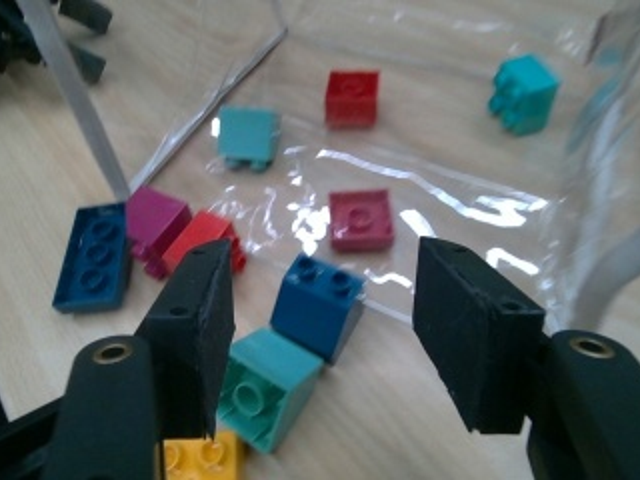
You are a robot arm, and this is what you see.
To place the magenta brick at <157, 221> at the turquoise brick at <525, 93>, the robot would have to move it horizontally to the right in the image.
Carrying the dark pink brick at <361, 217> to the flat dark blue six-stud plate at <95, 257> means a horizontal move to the left in the frame.
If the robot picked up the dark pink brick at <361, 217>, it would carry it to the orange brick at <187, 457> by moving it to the left in the frame.
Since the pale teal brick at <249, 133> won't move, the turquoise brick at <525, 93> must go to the left in the image to meet it.
